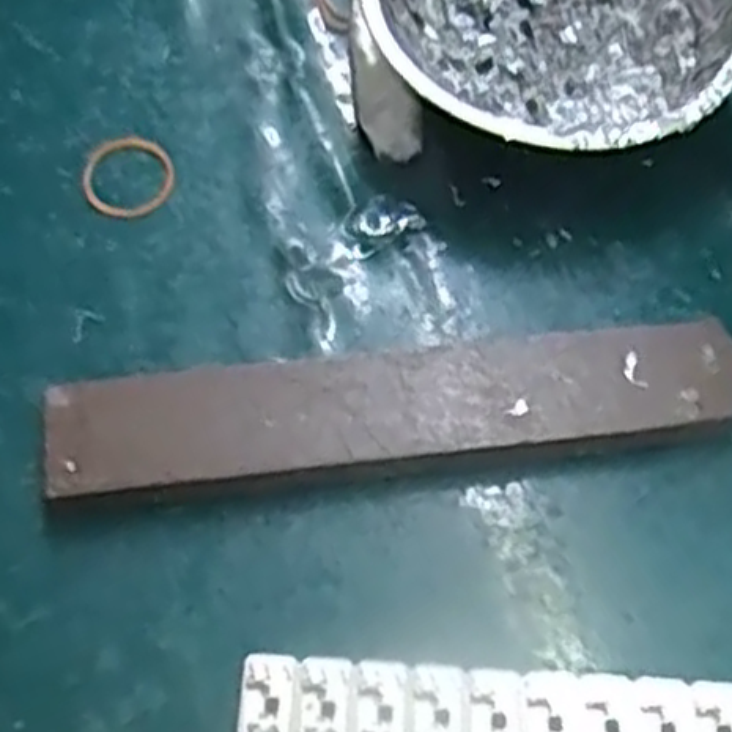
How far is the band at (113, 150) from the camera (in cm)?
36.6
